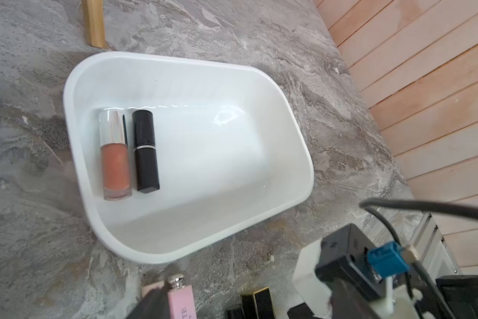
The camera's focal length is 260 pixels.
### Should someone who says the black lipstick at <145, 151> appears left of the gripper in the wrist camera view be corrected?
no

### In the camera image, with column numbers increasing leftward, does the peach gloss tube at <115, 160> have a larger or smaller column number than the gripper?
larger

